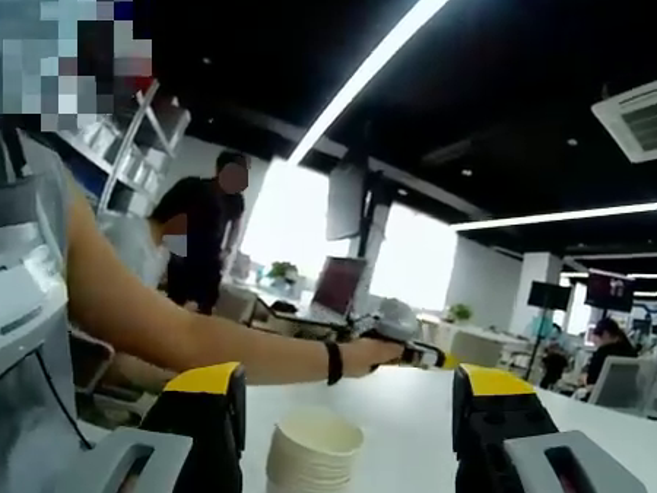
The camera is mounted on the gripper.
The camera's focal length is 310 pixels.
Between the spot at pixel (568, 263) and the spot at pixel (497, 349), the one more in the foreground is the spot at pixel (497, 349).
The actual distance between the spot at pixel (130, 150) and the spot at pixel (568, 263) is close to seven hundred seventy-one centimetres.
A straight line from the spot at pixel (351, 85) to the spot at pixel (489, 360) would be three hundred eighty-seven centimetres long.
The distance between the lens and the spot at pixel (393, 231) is five hundred seventy-five centimetres.
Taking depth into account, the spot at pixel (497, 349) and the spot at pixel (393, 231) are two hundred ninety-two centimetres apart.
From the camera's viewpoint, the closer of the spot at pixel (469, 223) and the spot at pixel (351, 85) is the spot at pixel (351, 85).
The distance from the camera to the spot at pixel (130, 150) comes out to two hundred two centimetres.
